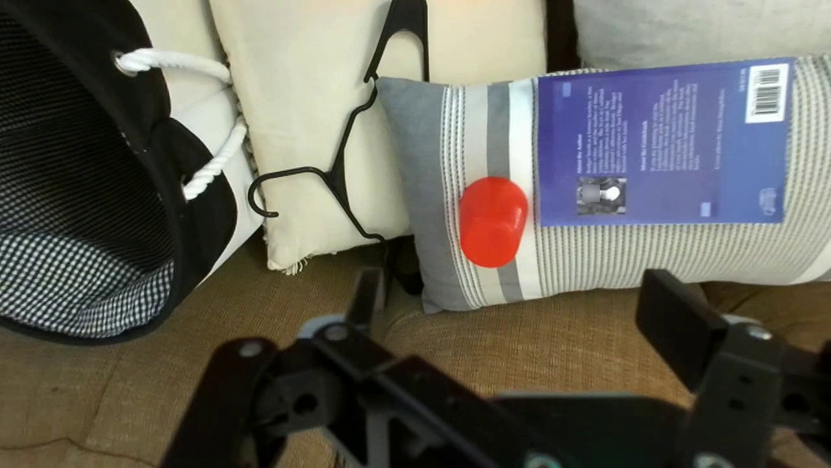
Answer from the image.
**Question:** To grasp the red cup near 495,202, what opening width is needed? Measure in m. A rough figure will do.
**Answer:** Looks like 0.07 meters.

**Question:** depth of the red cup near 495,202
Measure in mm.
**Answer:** 479 millimeters.

